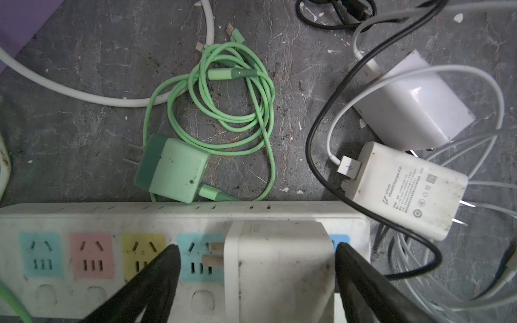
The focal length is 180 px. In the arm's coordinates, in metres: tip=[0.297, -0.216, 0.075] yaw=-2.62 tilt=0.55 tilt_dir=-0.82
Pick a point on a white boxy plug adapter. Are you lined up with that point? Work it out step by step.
White boxy plug adapter: at (279, 266)
Where the gripper would land: (256, 257)
Offset right in the picture ≈ 0.012 m
Offset up in the picture ≈ -0.003 m
Picture right, in the arm's axes = (cos(yaw), sin(yaw)) = (cos(-2.62), sin(-2.62)) = (-0.867, -0.498)
Picture up, in the arm's axes = (-sin(yaw), cos(yaw)) = (0.498, -0.867)
Move = offset right × picture right + offset up × picture up = 0.012 × (-0.867, -0.498) + (-0.003) × (0.498, -0.867) = (-0.012, -0.003) m
Target = tip + move = (0.297, -0.216) + (-0.012, -0.003) = (0.285, -0.219) m
Length of the move = √((-0.012)² + (-0.003)²) = 0.012 m
Lined up (within 0.02 m)? 0.012 < 0.02, so yes
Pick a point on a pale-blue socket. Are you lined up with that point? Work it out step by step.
Pale-blue socket: at (199, 270)
Where the gripper would land: (256, 257)
Offset right in the picture ≈ -0.045 m
Offset up in the picture ≈ -0.024 m
Picture right, in the arm's axes = (cos(yaw), sin(yaw)) = (cos(-2.62), sin(-2.62)) = (-0.867, -0.498)
Picture up, in the arm's axes = (-sin(yaw), cos(yaw)) = (0.498, -0.867)
Move = offset right × picture right + offset up × picture up = -0.045 × (-0.867, -0.498) + (-0.024) × (0.498, -0.867) = (0.027, 0.043) m
Target = tip + move = (0.297, -0.216) + (0.027, 0.043) = (0.324, -0.173) m
Length of the move = √(0.027² + 0.043²) = 0.051 m
Lined up (within 0.02 m)? 0.051 ≥ 0.02, so no
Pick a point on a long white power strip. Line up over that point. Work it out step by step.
Long white power strip: at (112, 218)
Where the gripper would land: (256, 257)
Offset right in the picture ≈ -0.109 m
Offset up in the picture ≈ 0.009 m
Picture right, in the arm's axes = (cos(yaw), sin(yaw)) = (cos(-2.62), sin(-2.62)) = (-0.867, -0.498)
Picture up, in the arm's axes = (-sin(yaw), cos(yaw)) = (0.498, -0.867)
Move = offset right × picture right + offset up × picture up = -0.109 × (-0.867, -0.498) + 0.009 × (0.498, -0.867) = (0.099, 0.046) m
Target = tip + move = (0.297, -0.216) + (0.099, 0.046) = (0.396, -0.170) m
Length of the move = √(0.099² + 0.046²) = 0.109 m
Lined up to begin with (within 0.02 m)? 0.109 ≥ 0.02, so no
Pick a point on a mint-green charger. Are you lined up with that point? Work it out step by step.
Mint-green charger: at (173, 170)
Where the gripper would land: (256, 257)
Offset right in the picture ≈ -0.067 m
Offset up in the picture ≈ 0.041 m
Picture right, in the arm's axes = (cos(yaw), sin(yaw)) = (cos(-2.62), sin(-2.62)) = (-0.867, -0.498)
Picture up, in the arm's axes = (-sin(yaw), cos(yaw)) = (0.498, -0.867)
Move = offset right × picture right + offset up × picture up = -0.067 × (-0.867, -0.498) + 0.041 × (0.498, -0.867) = (0.079, -0.002) m
Target = tip + move = (0.297, -0.216) + (0.079, -0.002) = (0.376, -0.218) m
Length of the move = √(0.079² + (-0.002)²) = 0.079 m
Lined up (within 0.02 m)? 0.079 ≥ 0.02, so no
